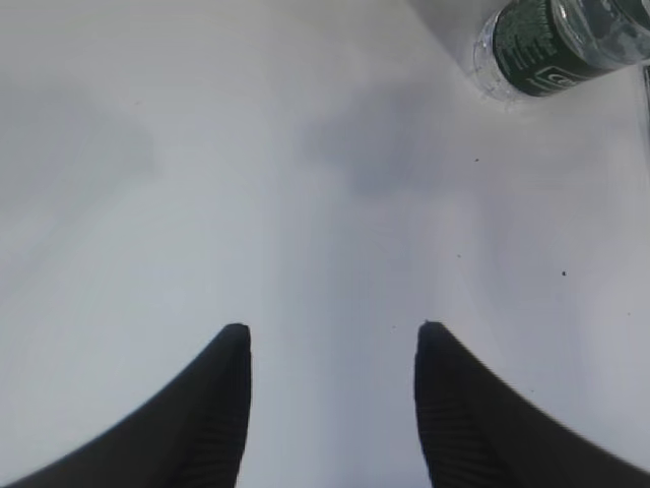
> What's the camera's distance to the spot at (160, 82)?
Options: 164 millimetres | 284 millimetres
284 millimetres
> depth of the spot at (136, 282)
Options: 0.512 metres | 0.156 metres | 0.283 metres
0.283 metres
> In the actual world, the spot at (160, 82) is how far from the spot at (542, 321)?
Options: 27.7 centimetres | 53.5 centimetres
27.7 centimetres
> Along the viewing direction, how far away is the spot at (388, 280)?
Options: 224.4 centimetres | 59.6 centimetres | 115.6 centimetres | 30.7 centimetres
30.7 centimetres
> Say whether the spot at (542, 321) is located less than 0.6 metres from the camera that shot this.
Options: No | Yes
Yes
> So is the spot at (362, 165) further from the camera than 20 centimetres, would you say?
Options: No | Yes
Yes
